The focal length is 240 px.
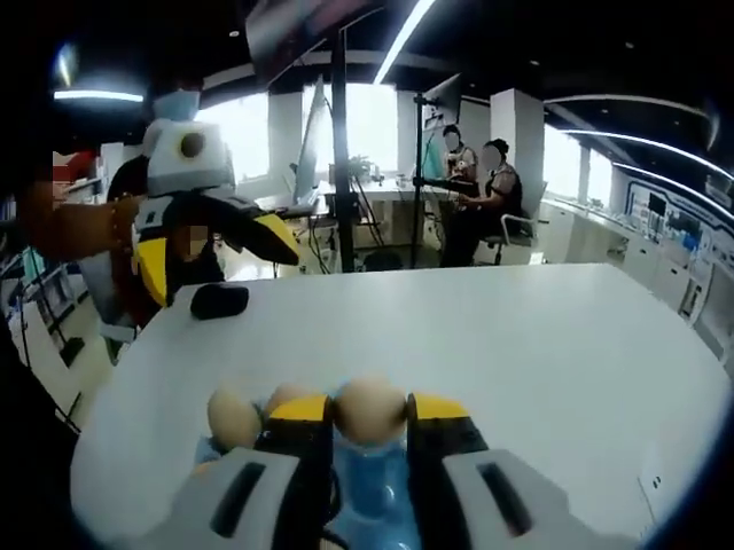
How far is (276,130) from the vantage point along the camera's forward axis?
330.5cm

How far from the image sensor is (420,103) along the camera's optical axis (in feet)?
4.05

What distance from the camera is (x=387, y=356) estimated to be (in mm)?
239

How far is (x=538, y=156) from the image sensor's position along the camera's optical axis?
2866mm

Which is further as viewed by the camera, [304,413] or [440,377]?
[440,377]

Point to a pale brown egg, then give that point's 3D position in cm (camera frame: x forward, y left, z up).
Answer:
(369, 410), at (10.0, 0.0, -5.9)

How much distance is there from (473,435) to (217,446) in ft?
0.51

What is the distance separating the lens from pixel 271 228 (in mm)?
158

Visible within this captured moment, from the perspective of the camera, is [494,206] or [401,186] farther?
[401,186]

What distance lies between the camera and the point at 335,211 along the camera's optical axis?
0.56 metres

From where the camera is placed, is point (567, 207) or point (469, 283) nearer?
point (469, 283)

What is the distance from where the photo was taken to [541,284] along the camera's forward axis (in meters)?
0.38

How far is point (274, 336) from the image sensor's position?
265 millimetres

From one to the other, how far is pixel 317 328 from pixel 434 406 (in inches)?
8.35

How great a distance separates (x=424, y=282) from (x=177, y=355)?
379mm

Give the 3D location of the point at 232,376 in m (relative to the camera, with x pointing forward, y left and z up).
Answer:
(0.203, 0.140, -0.096)

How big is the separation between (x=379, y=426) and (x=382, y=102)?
4441mm

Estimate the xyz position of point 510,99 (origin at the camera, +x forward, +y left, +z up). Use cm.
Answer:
(246.9, -220.9, 288.6)
